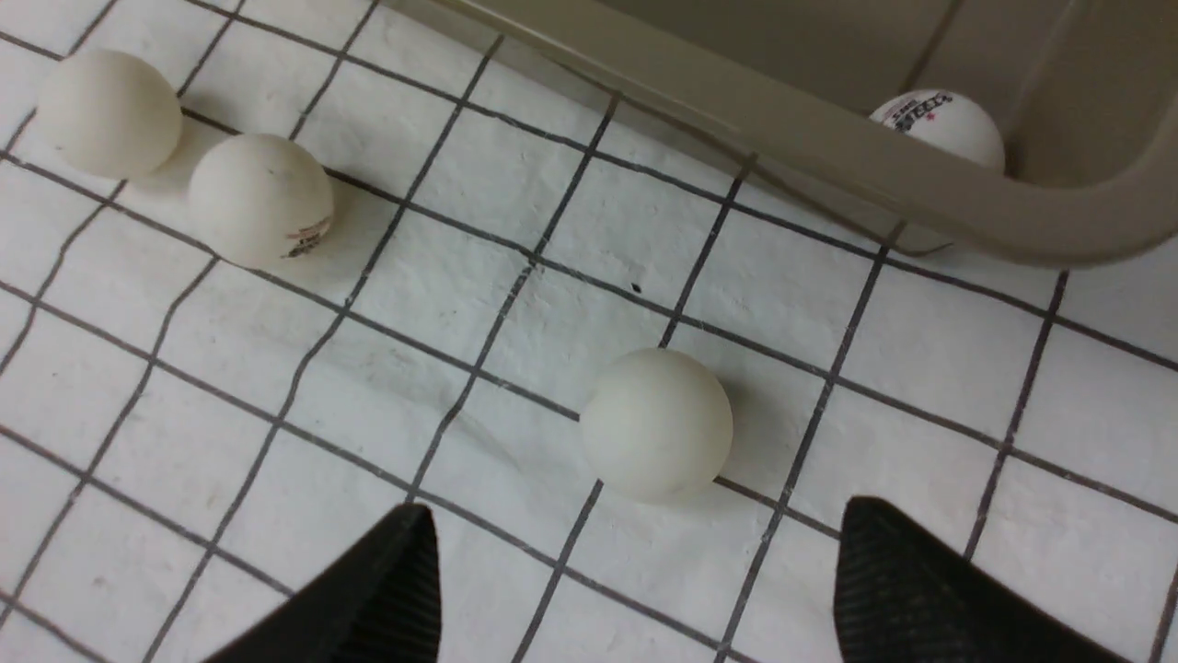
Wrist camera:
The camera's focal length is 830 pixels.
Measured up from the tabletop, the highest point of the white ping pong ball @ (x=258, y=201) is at 0.035 metres.
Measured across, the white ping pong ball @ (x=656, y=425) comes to 0.038 metres.
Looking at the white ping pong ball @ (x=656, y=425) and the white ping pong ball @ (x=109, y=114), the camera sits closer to the white ping pong ball @ (x=656, y=425).
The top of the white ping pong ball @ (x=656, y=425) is 0.033 metres above the tabletop.
